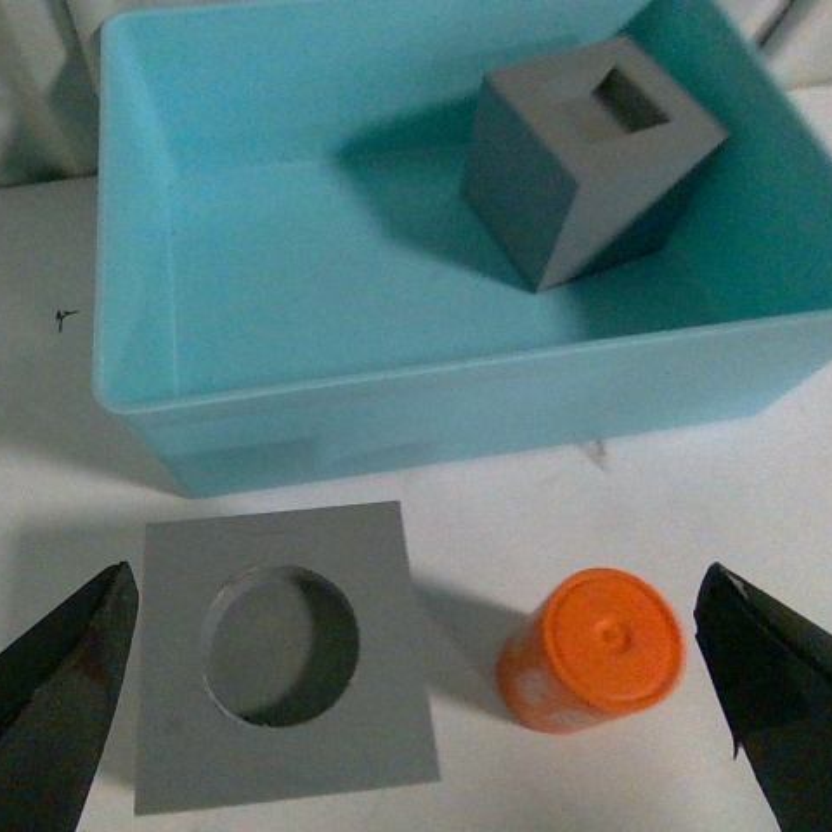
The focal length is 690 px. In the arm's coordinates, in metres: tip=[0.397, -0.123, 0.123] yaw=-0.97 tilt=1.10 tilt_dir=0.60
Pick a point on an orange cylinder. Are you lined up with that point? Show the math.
Orange cylinder: pixel (593, 650)
Where the gripper would land if lowered straight down: (359, 727)
Gap right in the picture: about 0.075 m
Gap up in the picture: about 0.023 m
Picture right, in the arm's axes = (cos(yaw), sin(yaw)) = (cos(-0.97), sin(-0.97)) = (0.565, -0.825)
Picture up, in the arm's axes = (-sin(yaw), cos(yaw)) = (0.825, 0.565)
Move = gap right * picture right + gap up * picture up = 0.075 * (0.565, -0.825) + 0.023 * (0.825, 0.565) = (0.061, -0.049) m
New position = tip + move = (0.397, -0.123) + (0.061, -0.049) = (0.458, -0.172) m
Distance to move = sqrt(0.061^2 + (-0.049)^2) = 0.078 m
Lined up (within 0.02 m)? 0.078 >= 0.02, so no
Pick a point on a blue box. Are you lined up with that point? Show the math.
Blue box: pixel (481, 371)
Where the gripper would land if lowered straight down: (359, 727)
Gap right in the picture: about 0.043 m
Gap up in the picture: about 0.115 m
Picture right, in the arm's axes = (cos(yaw), sin(yaw)) = (cos(-0.97), sin(-0.97)) = (0.565, -0.825)
Picture up, in the arm's axes = (-sin(yaw), cos(yaw)) = (0.825, 0.565)
Move = gap right * picture right + gap up * picture up = 0.043 * (0.565, -0.825) + 0.115 * (0.825, 0.565) = (0.119, 0.029) m
New position = tip + move = (0.397, -0.123) + (0.119, 0.029) = (0.516, -0.094) m
Distance to move = sqrt(0.119^2 + 0.029^2) = 0.122 m
Lined up (within 0.02 m)? 0.122 >= 0.02, so no
